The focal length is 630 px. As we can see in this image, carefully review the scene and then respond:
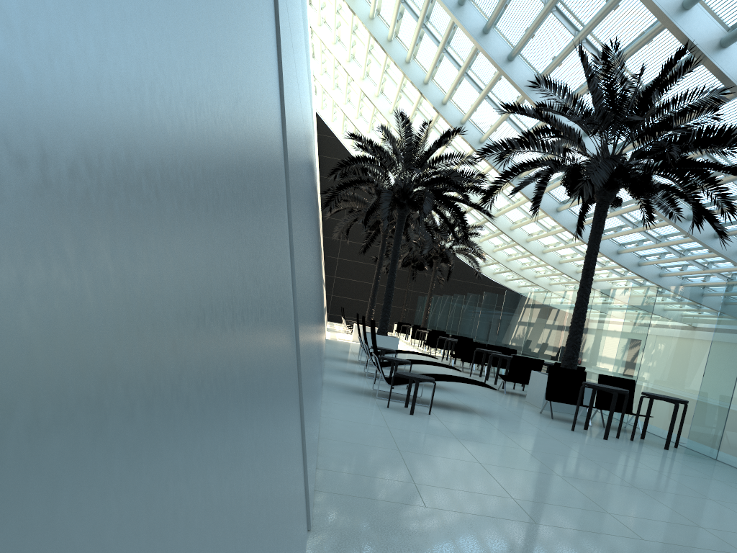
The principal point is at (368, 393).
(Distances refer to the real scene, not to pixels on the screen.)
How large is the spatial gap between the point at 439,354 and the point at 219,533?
80.0 ft

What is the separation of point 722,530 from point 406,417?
3961mm

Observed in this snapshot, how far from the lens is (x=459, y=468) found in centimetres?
585

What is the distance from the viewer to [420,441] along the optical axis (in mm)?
6828

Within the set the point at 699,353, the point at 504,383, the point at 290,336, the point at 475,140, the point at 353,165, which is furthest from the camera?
the point at 475,140

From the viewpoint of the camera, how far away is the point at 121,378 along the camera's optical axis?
58 cm

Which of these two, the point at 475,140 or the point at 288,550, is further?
the point at 475,140

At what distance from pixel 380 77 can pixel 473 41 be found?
10050 mm

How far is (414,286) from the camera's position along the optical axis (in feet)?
138

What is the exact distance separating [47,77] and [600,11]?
1522 cm

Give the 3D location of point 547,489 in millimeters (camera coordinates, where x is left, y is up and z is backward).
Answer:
(-1601, -865, -5619)

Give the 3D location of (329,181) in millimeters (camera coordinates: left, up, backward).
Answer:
(2509, 13776, -40888)

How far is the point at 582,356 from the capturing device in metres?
14.7

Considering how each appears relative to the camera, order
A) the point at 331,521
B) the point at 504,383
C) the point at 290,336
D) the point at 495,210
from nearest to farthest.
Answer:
1. the point at 290,336
2. the point at 331,521
3. the point at 504,383
4. the point at 495,210

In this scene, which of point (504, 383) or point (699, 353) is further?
point (504, 383)

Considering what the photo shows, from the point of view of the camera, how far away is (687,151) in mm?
11084

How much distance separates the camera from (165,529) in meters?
0.69

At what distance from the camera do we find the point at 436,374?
33.8 ft

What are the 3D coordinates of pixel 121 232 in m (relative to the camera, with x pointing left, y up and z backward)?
(0.24, 0.15, -0.60)

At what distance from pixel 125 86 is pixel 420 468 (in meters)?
5.10

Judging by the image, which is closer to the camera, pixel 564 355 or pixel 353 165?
pixel 564 355

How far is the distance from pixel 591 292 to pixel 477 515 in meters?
11.5

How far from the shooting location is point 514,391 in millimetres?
14797
